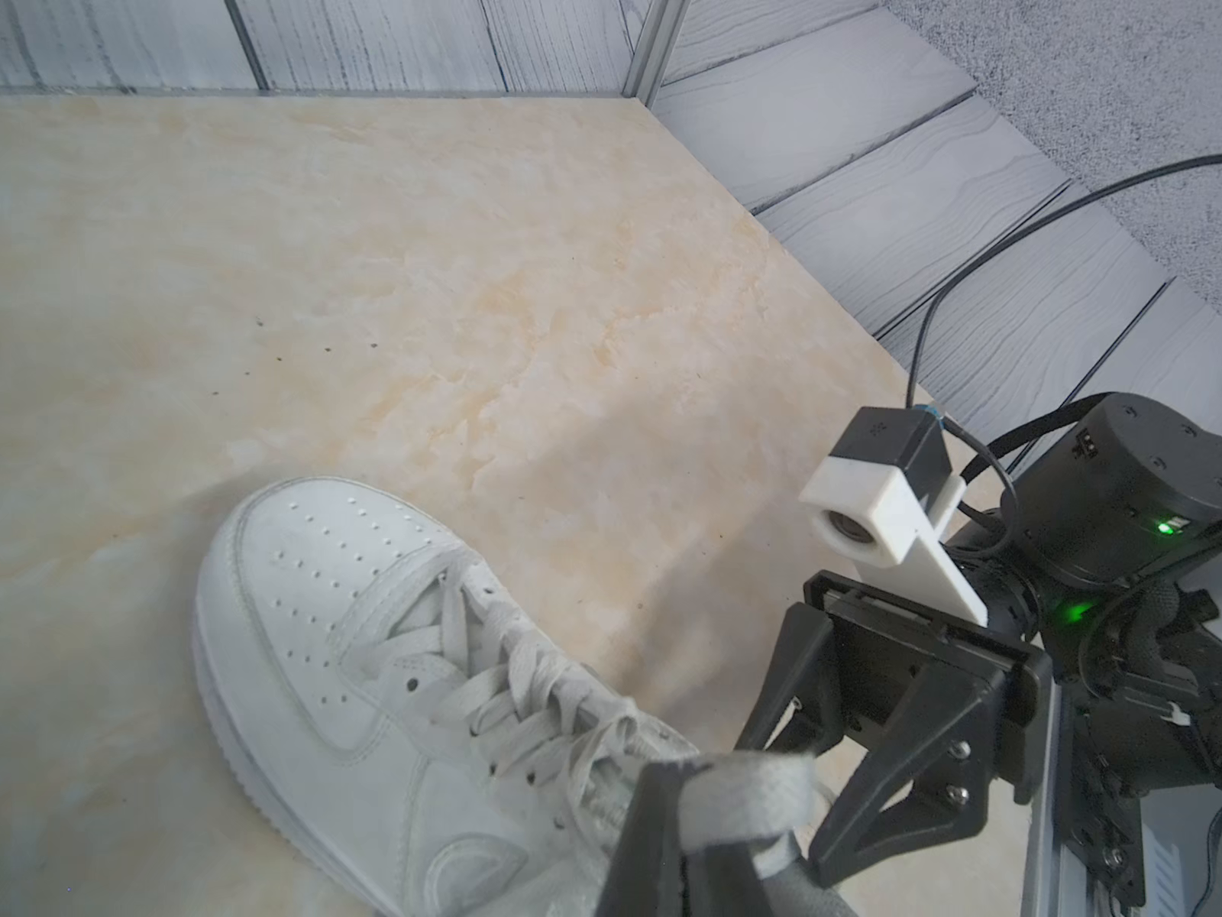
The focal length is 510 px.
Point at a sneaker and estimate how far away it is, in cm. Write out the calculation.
Position in the image: (441, 756)
Edges: (294, 844), (512, 600)
Span in the image = √((512 − 294)² + (844 − 600)²) = 327 px
Actual span ≈ 10.1 cm
Distance from the camera = focal length × actual span / span in the image = 510 × 10.1 / 327 = 15.8 cm
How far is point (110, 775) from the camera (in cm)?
16.7
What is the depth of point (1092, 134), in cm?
49.0
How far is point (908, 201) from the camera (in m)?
0.573
